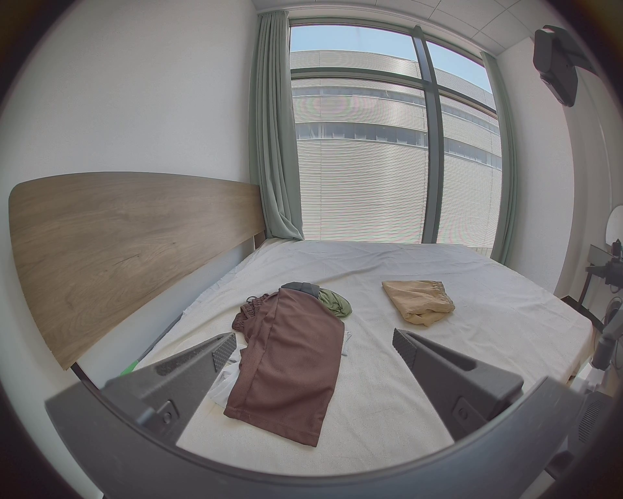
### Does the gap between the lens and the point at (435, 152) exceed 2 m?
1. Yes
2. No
2. No

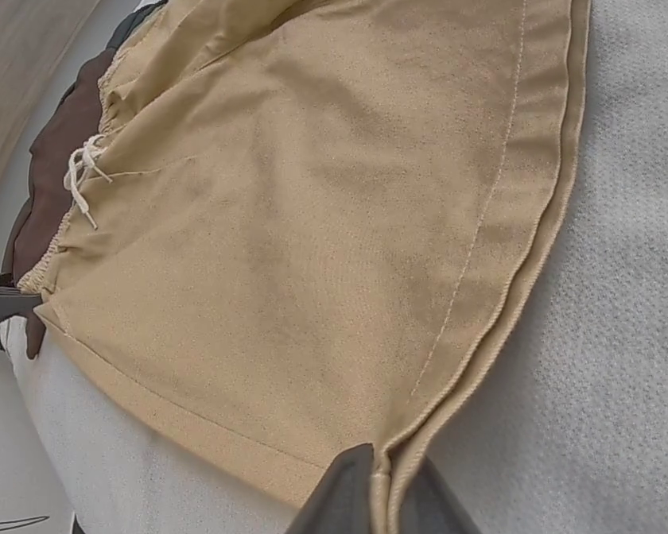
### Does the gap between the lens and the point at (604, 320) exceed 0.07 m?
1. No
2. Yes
2. Yes

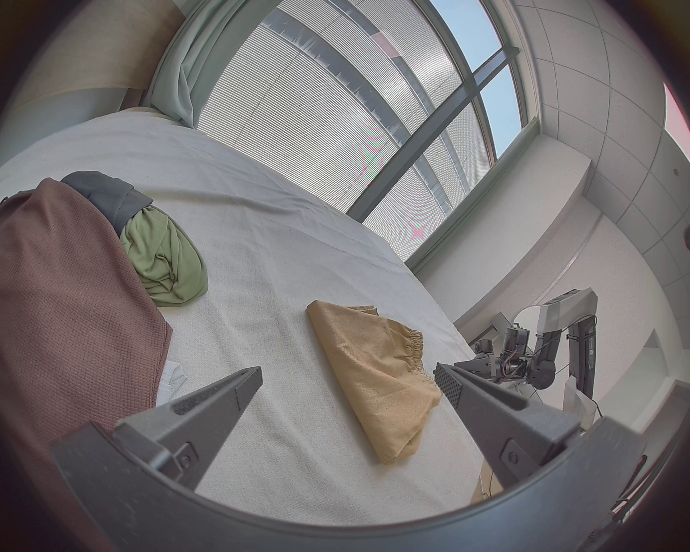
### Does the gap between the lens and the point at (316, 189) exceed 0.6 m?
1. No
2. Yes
2. Yes

